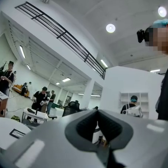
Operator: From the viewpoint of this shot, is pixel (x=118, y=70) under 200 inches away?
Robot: yes
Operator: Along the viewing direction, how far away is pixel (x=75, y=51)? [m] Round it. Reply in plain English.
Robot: Measured from the camera, pixel (x=75, y=51) is 2.21 meters away.
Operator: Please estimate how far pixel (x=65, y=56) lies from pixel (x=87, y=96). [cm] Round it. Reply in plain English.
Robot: The 3D distance between pixel (x=65, y=56) and pixel (x=87, y=96) comes to 172 centimeters.
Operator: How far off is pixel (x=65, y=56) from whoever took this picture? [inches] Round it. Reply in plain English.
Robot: From where the picture was taken, pixel (x=65, y=56) is about 70 inches away.
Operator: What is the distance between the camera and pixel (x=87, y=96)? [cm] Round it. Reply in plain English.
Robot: In camera coordinates, pixel (x=87, y=96) has a depth of 229 centimeters.
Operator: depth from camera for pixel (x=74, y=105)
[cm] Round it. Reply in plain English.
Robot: The estimated depth of pixel (x=74, y=105) from the camera is 151 centimeters.
